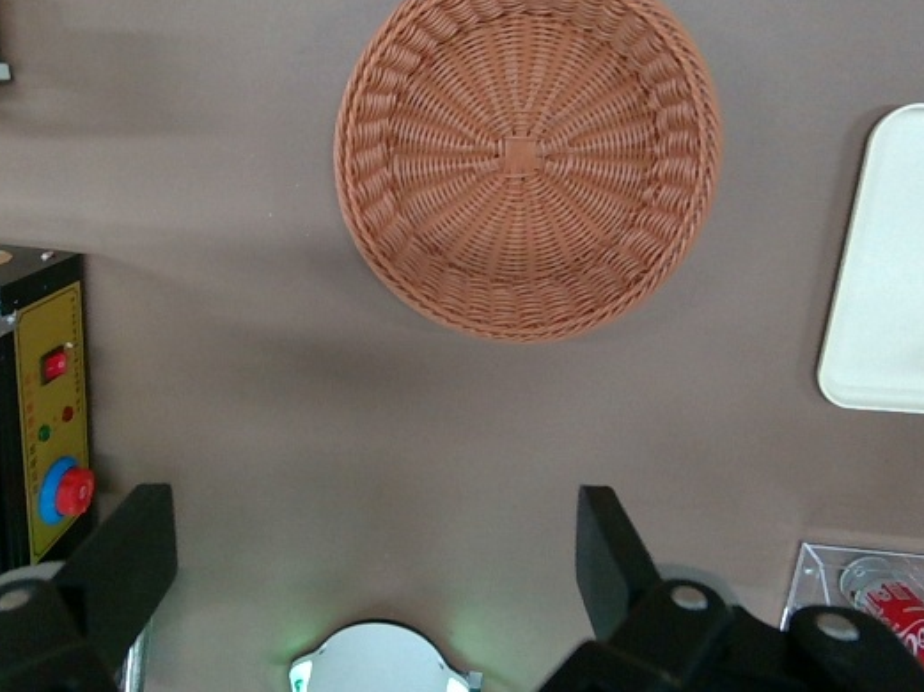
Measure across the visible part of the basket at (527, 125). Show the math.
Real span ≈ 29.0 cm
Edge pixels: (336, 148), (719, 148)
Span in the image = 719 - 336 = 383 px
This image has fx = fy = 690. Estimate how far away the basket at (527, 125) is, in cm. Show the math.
Distance from the camera = focal length × real span / span in the image = 690 × 29.0 / 383 = 52.2 cm
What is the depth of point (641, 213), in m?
0.57
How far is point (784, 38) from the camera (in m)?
0.55
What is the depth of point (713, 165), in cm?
51.7
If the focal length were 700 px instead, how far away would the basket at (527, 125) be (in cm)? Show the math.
Distance from the camera = focal length × real span / span in the image = 700 × 29.0 / 383 = 53.0 cm
